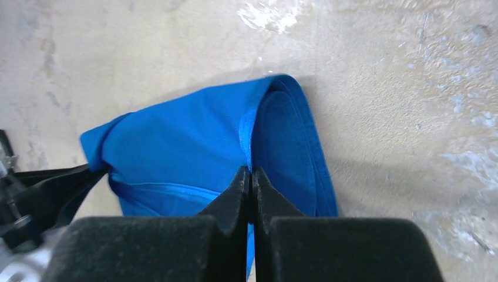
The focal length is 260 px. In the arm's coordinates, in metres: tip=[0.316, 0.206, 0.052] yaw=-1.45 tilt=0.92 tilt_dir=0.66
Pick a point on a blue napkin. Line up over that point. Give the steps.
Blue napkin: pixel (171, 150)
Where the gripper would land: (269, 164)
Gap right in the image ~ -0.099 m
Gap up in the image ~ 0.000 m
Image right, in the arm's axes = (cos(yaw), sin(yaw)) = (cos(-1.45), sin(-1.45)) = (0.121, -0.993)
Image up, in the arm's axes = (-sin(yaw), cos(yaw)) = (0.993, 0.121)
Move = gap right * image right + gap up * image up = -0.099 * (0.121, -0.993) + 0.000 * (0.993, 0.121) = (-0.012, 0.098) m
New position = tip + move = (0.316, 0.206) + (-0.012, 0.098) = (0.304, 0.304) m
Length of the move = sqrt((-0.012)**2 + 0.098**2) = 0.099 m
Already lined up (within 0.02 m)? 0.099 >= 0.02, so no
